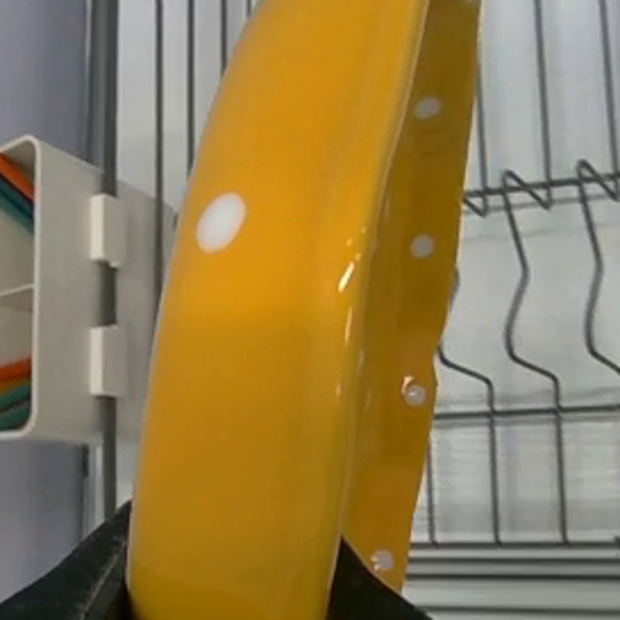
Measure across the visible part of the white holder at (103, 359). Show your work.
Real span ≈ 12.2 cm
Edge pixels: (56, 439), (67, 155)
Apparent span = √((67 − 56)² + (439 − 155)²) = 284 px
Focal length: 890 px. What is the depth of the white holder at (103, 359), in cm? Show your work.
Distance = focal length × real span ÷ apparent span = 890 × 12.2 ÷ 284 = 38.2 cm
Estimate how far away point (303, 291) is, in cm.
8.3
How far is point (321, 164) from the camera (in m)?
0.084
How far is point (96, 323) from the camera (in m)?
0.392
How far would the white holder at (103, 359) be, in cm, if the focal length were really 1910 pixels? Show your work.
Distance = focal length × real span ÷ apparent span = 1910 × 12.2 ÷ 284 = 82.0 cm
